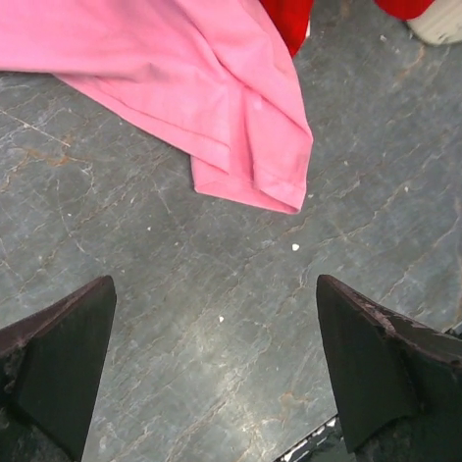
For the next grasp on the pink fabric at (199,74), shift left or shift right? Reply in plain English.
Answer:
Left, as far as I can tell.
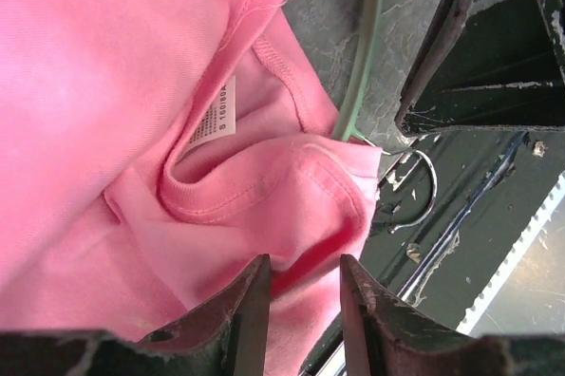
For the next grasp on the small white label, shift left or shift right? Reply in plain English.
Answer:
Left, as far as I can tell.
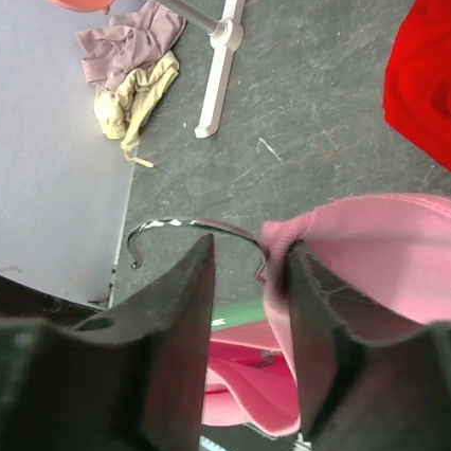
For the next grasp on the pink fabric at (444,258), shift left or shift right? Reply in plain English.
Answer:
Right, as far as I can tell.
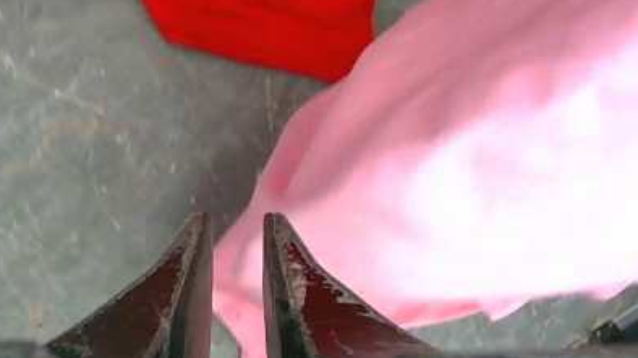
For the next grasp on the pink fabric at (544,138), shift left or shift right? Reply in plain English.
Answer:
Right, as far as I can tell.
